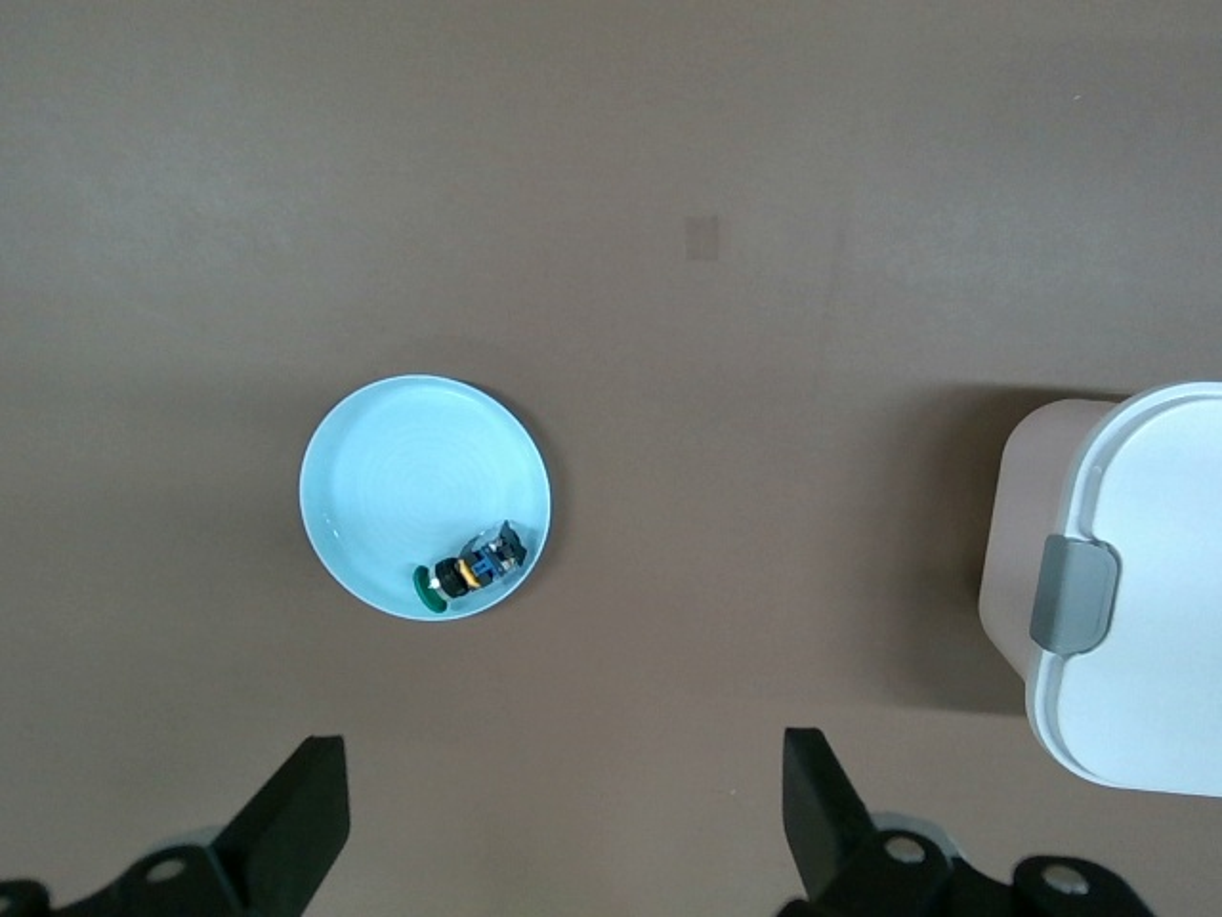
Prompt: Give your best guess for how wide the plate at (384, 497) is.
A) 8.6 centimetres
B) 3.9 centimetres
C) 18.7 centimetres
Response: C) 18.7 centimetres

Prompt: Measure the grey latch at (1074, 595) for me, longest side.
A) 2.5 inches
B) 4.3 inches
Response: A) 2.5 inches

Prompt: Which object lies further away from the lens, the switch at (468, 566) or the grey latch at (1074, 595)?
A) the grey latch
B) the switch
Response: B) the switch

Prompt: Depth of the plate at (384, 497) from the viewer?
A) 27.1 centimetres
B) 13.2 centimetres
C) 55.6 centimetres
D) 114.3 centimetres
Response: C) 55.6 centimetres

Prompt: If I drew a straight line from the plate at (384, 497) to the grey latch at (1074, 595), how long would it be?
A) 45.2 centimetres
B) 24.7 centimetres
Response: A) 45.2 centimetres

